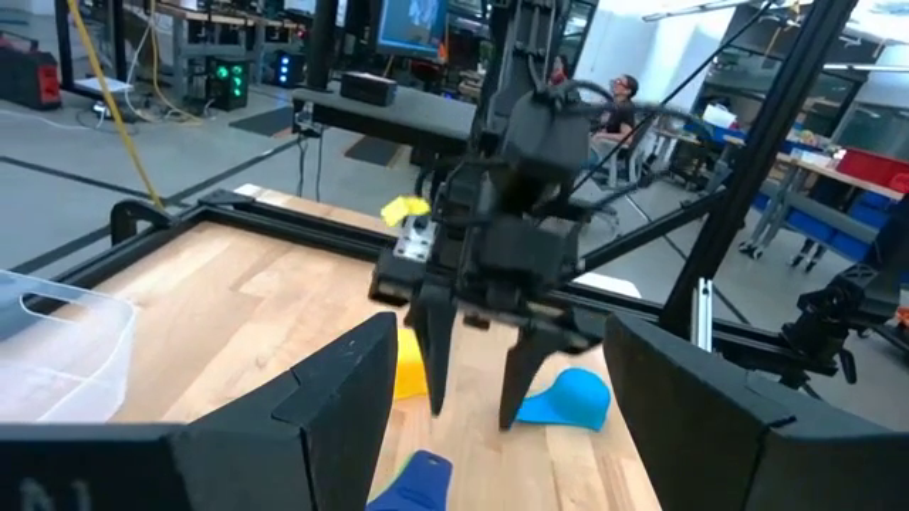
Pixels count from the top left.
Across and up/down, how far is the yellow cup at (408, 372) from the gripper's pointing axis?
left 6.0cm and down 20.2cm

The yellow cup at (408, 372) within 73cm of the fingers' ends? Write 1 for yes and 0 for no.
1

